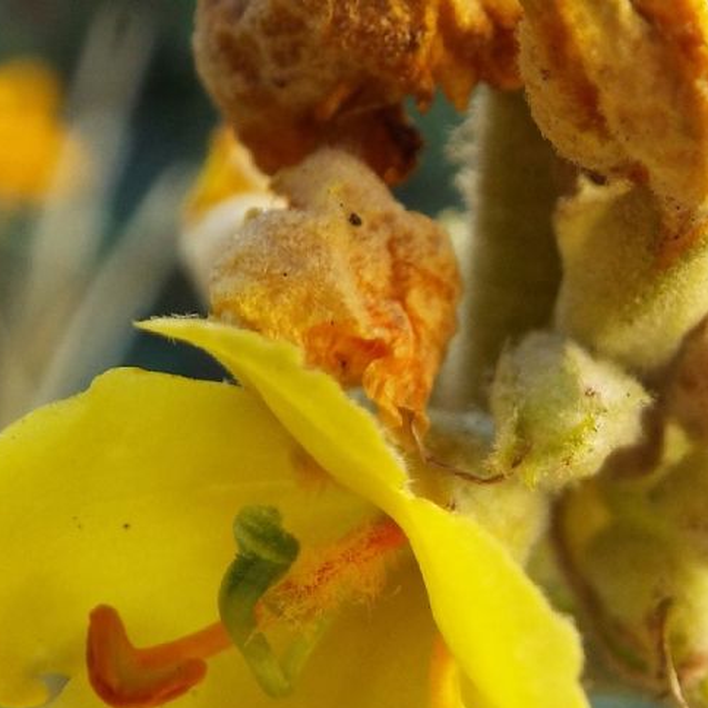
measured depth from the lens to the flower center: 9.4 cm
